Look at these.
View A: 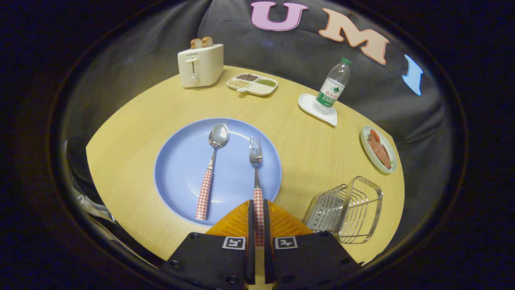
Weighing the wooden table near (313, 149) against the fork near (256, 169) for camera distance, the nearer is the fork.
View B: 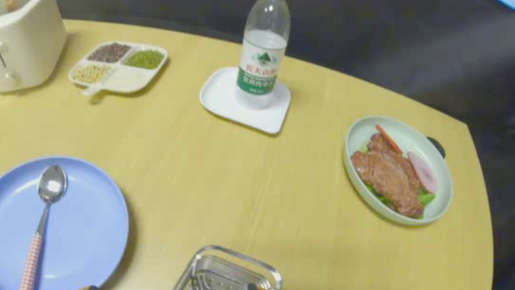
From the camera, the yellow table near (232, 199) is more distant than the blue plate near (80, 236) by 0.080 meters.
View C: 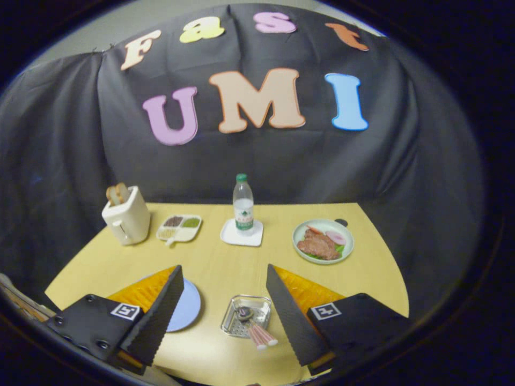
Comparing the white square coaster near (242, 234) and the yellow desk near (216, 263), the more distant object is the white square coaster.
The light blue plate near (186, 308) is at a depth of 0.304 meters.
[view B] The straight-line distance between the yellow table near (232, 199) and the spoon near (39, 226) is 0.238 meters.
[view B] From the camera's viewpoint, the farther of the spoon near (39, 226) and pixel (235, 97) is pixel (235, 97).
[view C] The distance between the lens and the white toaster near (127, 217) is 0.463 meters.
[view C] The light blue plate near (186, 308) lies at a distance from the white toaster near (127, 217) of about 0.390 meters.
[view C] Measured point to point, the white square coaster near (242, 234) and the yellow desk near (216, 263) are 0.142 meters apart.
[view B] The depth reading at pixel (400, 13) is 0.533 meters.
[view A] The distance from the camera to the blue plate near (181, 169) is 0.199 meters.
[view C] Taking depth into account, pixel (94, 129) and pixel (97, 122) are 0.058 meters apart.
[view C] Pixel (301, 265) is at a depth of 0.444 meters.
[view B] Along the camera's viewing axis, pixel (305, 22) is 0.611 meters out.
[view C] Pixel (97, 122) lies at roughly 0.644 meters from the camera.
